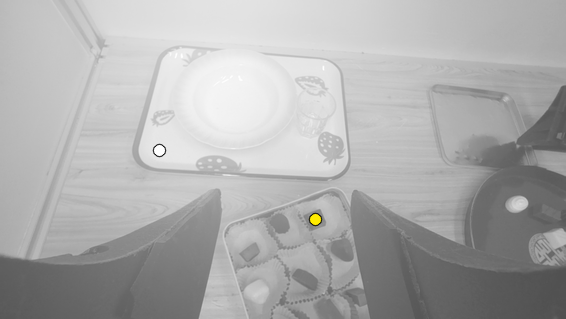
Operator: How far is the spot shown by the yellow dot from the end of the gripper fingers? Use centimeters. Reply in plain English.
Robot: Approximately 28.3 cm.
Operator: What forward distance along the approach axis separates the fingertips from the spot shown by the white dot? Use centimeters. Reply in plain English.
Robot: 23.4 cm forward.
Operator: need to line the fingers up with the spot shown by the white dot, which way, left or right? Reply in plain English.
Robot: From what I can see, left.
